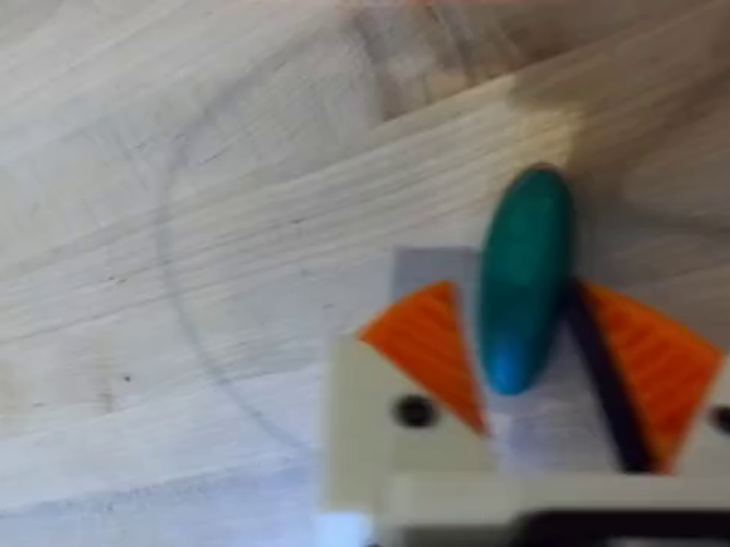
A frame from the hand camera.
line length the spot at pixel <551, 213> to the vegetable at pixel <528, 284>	0.03 m
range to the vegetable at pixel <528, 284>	0.20 m
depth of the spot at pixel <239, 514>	0.30 m
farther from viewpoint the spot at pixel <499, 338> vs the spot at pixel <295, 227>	the spot at pixel <295, 227>
